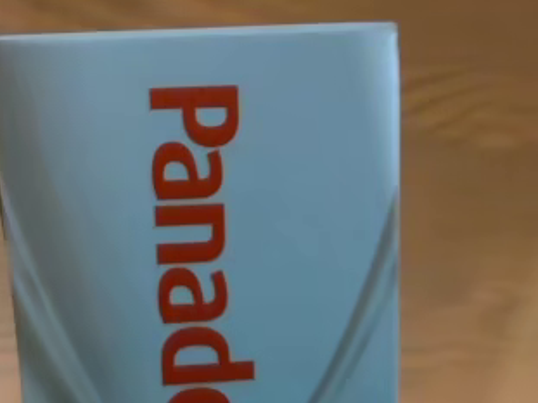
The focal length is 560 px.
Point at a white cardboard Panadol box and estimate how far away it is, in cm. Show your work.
Position in the image: (198, 142)
Edges: (14, 291), (397, 291)
Span in pixels = 397 - 14 = 383 px
Physical span ≈ 4.8 cm
Depth = focal length · physical span / span in pixels = 560 · 4.8 / 383 = 7.0 cm
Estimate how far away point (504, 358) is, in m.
0.775
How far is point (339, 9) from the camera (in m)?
0.387
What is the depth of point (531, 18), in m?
0.543
